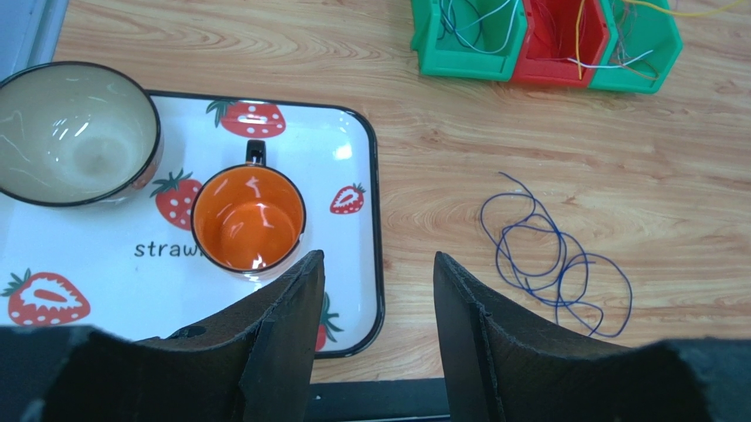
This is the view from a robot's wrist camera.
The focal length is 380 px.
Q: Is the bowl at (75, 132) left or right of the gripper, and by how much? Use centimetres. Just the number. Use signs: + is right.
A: -27.8
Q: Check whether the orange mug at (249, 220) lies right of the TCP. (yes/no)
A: No
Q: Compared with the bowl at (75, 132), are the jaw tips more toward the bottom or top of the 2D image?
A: Bottom
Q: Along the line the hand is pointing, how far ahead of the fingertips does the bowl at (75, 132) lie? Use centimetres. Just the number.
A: 19.3
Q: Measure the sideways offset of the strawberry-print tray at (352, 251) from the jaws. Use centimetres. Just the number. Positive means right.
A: -3.0
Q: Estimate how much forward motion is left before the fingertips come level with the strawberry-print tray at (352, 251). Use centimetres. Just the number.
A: 14.4
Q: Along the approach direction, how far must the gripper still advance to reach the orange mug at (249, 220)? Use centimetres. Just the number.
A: 15.3
